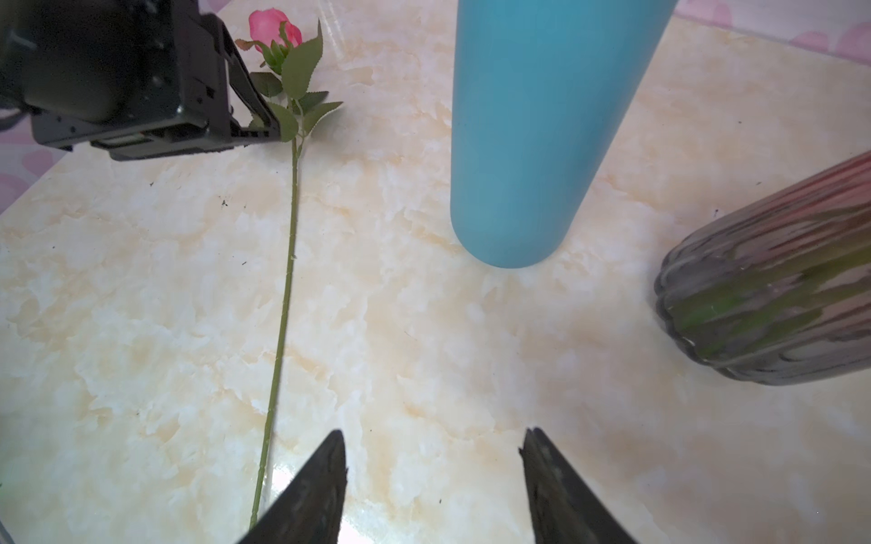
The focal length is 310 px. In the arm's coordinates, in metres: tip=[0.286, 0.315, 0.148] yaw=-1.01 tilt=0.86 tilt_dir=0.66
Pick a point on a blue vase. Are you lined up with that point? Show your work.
Blue vase: at (542, 118)
Spot straight below the gripper: (452, 423)
Offset right in the picture ≈ 0.049 m
Offset up in the picture ≈ 0.113 m
Picture right, in the arm's axes = (cos(yaw), sin(yaw)) = (cos(-1.01), sin(-1.01)) = (0.532, -0.847)
Picture up, in the arm's axes = (-sin(yaw), cos(yaw)) = (0.847, 0.532)
Move = offset right × picture right + offset up × picture up = 0.049 × (0.532, -0.847) + 0.113 × (0.847, 0.532) = (0.122, 0.019) m
Goal = tip + move = (0.286, 0.315) + (0.122, 0.019) = (0.408, 0.334) m
Distance to move = √(0.122² + 0.019²) = 0.123 m
Lined up (within 0.02 m)? 0.123 ≥ 0.02, so no
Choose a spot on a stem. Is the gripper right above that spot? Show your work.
Stem: at (256, 499)
Spot straight below the gripper: (452, 423)
Offset right in the picture ≈ -0.142 m
Offset up in the picture ≈ -0.046 m
Picture right, in the arm's axes = (cos(yaw), sin(yaw)) = (cos(-1.01), sin(-1.01)) = (0.532, -0.847)
Picture up, in the arm's axes = (-sin(yaw), cos(yaw)) = (0.847, 0.532)
Move = offset right × picture right + offset up × picture up = -0.142 × (0.532, -0.847) + (-0.046) × (0.847, 0.532) = (-0.115, 0.096) m
Goal = tip + move = (0.286, 0.315) + (-0.115, 0.096) = (0.171, 0.411) m
Distance to move = √((-0.115)² + 0.096²) = 0.150 m
Lined up (within 0.02 m)? 0.150 ≥ 0.02, so no
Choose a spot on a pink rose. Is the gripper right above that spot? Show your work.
Pink rose: at (275, 27)
Spot straight below the gripper: (452, 423)
Offset right in the picture ≈ -0.178 m
Offset up in the picture ≈ 0.371 m
Picture right, in the arm's axes = (cos(yaw), sin(yaw)) = (cos(-1.01), sin(-1.01)) = (0.532, -0.847)
Picture up, in the arm's axes = (-sin(yaw), cos(yaw)) = (0.847, 0.532)
Move = offset right × picture right + offset up × picture up = -0.178 × (0.532, -0.847) + 0.371 × (0.847, 0.532) = (0.220, 0.348) m
Goal = tip + move = (0.286, 0.315) + (0.220, 0.348) = (0.506, 0.663) m
Distance to move = √(0.220² + 0.348²) = 0.412 m
Lined up (within 0.02 m)? 0.412 ≥ 0.02, so no
